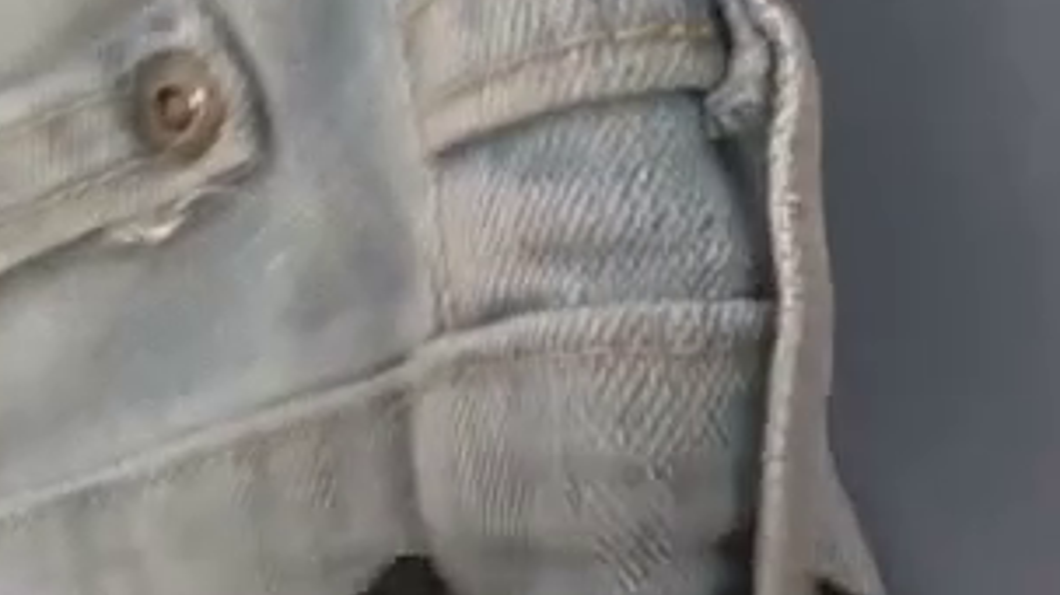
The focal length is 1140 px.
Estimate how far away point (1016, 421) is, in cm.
12.2
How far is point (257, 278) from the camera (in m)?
0.119
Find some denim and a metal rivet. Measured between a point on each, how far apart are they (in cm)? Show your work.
Denim: at (166, 379), depth ≈ 12.5 cm
Metal rivet: at (180, 96), depth ≈ 11.6 cm
Gap across the image ≈ 2.9 cm
Depth gap = 12.5 - 11.6 = 0.9 cm
Distance = √(gap across the image² + depth gap²) = √(2.9² + 0.9²) = 3.0 cm
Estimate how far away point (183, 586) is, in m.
0.126
